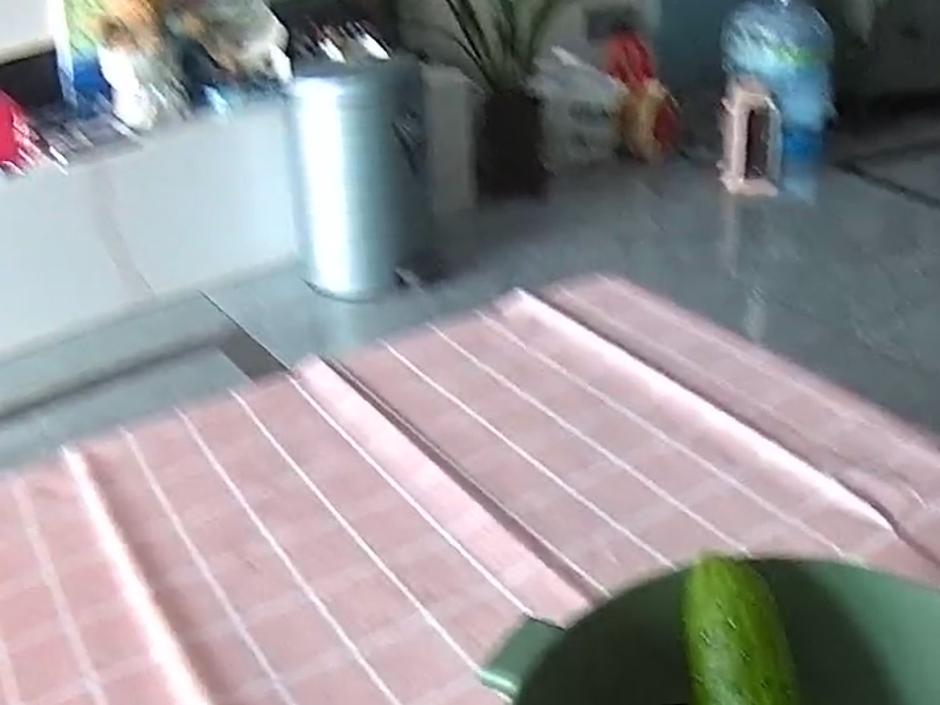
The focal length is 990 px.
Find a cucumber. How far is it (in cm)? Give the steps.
Location: (742, 672)
Edge pixels: (689, 673), (790, 652)
Apparent size = sqrt((790 - 689)**2 + (673 - 652)**2) = 103 px
Actual size ~ 3.5 cm
Depth = focal length * actual size / apparent size = 990 * 3.5 / 103 = 33.6 cm
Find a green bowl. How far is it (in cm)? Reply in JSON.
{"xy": [889, 654], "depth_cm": 35.0}
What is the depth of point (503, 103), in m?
2.018
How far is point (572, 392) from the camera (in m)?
0.613
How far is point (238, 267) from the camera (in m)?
1.800
